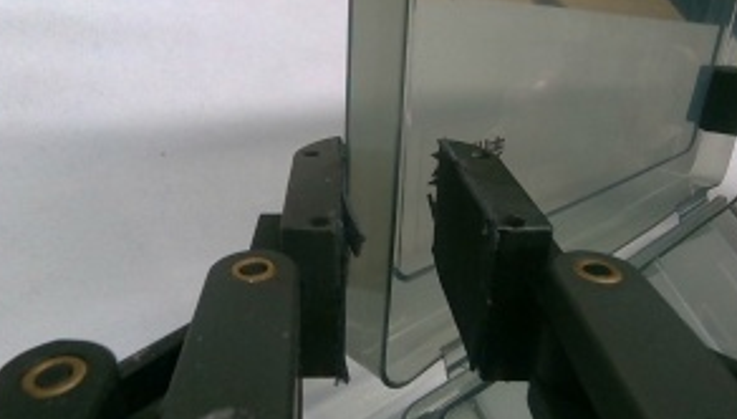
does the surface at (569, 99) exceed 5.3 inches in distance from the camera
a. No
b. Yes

b

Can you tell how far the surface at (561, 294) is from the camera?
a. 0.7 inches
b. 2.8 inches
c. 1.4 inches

b

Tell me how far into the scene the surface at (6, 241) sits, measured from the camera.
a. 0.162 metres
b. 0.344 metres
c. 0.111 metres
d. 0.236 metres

c

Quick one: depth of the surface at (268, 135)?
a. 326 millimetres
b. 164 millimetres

b

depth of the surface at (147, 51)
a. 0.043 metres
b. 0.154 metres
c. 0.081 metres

b

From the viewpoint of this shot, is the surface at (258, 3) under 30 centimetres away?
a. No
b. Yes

b

